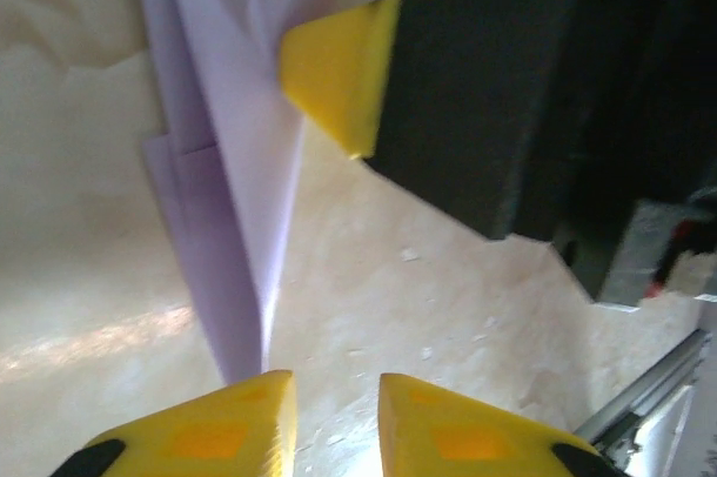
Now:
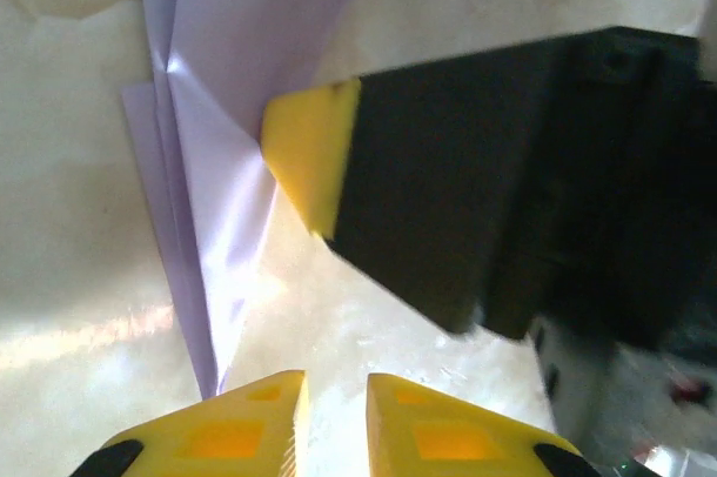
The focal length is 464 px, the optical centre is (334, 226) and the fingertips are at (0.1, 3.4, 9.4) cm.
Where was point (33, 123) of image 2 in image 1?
[62, 160]
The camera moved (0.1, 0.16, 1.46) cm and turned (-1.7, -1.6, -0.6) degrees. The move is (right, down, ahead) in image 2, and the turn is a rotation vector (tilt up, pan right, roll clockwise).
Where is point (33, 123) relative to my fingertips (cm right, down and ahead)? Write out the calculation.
Same point in image 1: (62, 160)
Lens distortion: small
Without the rotation = (62, 160) rotated by (1.7, 1.6, 0.6) degrees = (79, 144)
Parallax in x = 79 - 33 = 46 px
Pixels from centre = 79 - 334 = -255 px
Depth = (focal length * move right - pixels from centre * move ahead) / parallax = (464 * 0.1 - (-255) * 1.46) / 46 = (46.4 - (-372.3)) / 46 = 418.7 / 46 = 9.1 cm
Right of the camera = (x - centre x) * depth / focal length = (33 - 334) * 9.1 / 464 = -5.9 cm
Down from the camera = (y - centre y) * depth / focal length = (123 - 226) * 9.1 / 464 = -2.0 cm
From the fingertips = (right, down, depth) - fingertips = (-5.9, -2.0, 9.1) - (0.1, 3.4, 9.4) = (-6.0, -5.4, -0.3) cm
Between the fingers? no
